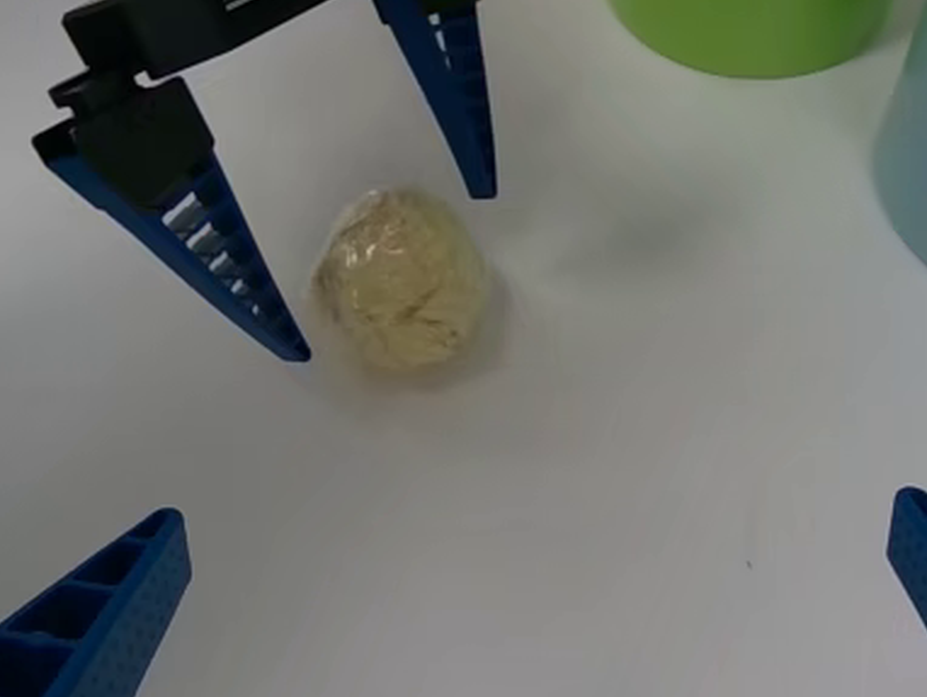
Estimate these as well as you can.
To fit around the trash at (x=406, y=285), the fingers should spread 5.9 centimetres.
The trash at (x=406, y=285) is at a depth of 33.6 centimetres.
